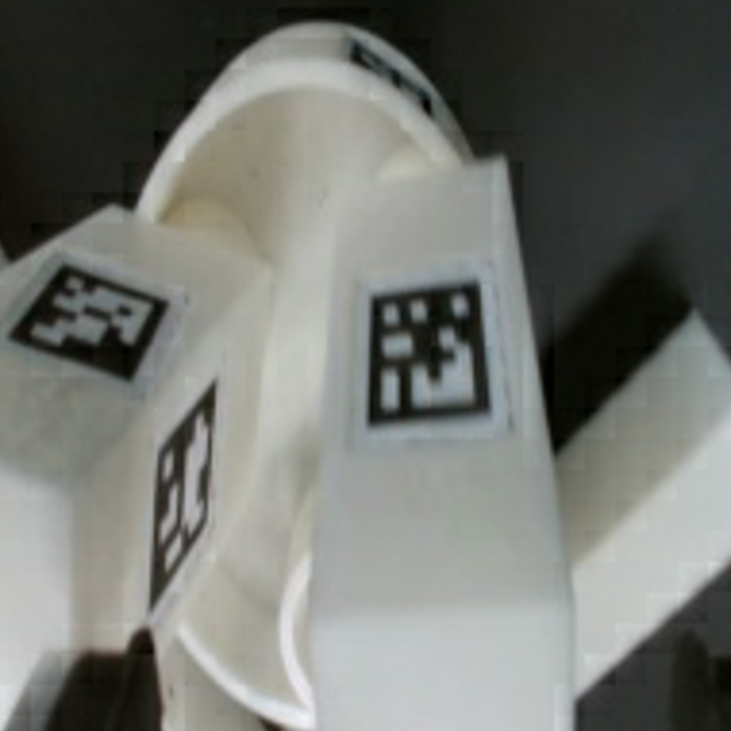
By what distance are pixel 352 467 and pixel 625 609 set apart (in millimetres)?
95

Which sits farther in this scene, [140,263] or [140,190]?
[140,190]

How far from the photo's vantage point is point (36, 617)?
8.6 centimetres

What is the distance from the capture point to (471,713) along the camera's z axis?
0.268 ft

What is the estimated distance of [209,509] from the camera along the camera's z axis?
12.8 cm

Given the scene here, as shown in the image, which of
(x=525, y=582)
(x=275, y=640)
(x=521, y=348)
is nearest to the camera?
(x=525, y=582)

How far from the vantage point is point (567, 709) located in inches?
3.22

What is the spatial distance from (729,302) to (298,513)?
12.4cm

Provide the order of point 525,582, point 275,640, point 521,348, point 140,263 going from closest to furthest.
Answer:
point 525,582, point 521,348, point 140,263, point 275,640

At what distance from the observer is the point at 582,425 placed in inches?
6.96

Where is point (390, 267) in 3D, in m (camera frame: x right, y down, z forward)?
(0.005, -0.011, 0.116)

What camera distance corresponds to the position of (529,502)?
8.5 centimetres

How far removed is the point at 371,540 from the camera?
0.09 meters

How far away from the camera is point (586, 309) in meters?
0.17

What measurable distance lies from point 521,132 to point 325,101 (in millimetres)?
52

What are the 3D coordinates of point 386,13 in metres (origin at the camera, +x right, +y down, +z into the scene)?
(0.005, -0.050, 0.154)

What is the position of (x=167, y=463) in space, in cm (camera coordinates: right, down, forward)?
(-3.4, 1.0, 10.6)

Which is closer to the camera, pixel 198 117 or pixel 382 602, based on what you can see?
pixel 382 602

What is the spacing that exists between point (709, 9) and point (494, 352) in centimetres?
9.4

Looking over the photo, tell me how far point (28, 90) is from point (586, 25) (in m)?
0.14

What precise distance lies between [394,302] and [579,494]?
0.08 metres

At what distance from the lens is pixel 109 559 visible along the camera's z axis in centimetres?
9.3

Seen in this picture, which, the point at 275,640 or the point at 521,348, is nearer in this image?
the point at 521,348
